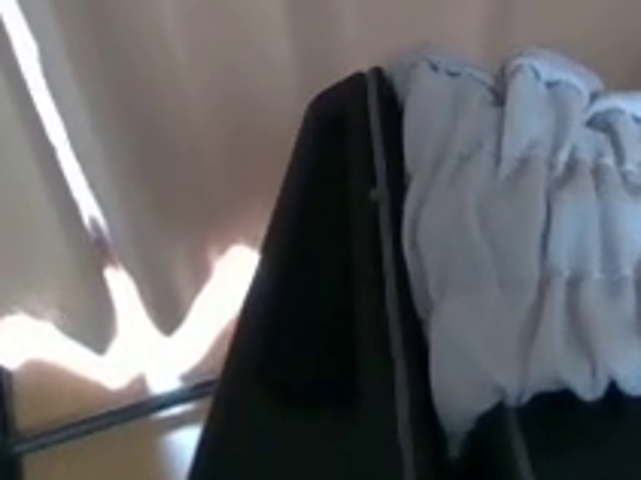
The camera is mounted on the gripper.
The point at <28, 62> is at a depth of 79.0 centimetres.
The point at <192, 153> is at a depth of 94.7 centimetres.
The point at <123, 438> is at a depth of 107.5 centimetres.
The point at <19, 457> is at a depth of 106.0 centimetres.
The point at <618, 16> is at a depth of 96.7 centimetres.
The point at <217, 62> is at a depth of 86.0 centimetres.
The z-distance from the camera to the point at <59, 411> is 109.0 centimetres.
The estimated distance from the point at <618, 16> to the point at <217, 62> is 40.8 centimetres.
